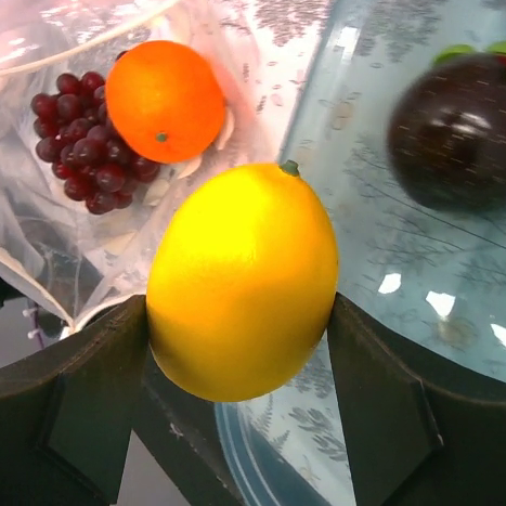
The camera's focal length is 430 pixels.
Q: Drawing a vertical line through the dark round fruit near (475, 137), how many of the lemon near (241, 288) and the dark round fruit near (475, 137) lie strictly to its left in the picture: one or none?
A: one
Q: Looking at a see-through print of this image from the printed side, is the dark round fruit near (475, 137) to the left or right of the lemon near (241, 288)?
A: right
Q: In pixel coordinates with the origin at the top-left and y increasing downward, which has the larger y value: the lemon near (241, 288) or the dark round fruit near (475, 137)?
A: the lemon
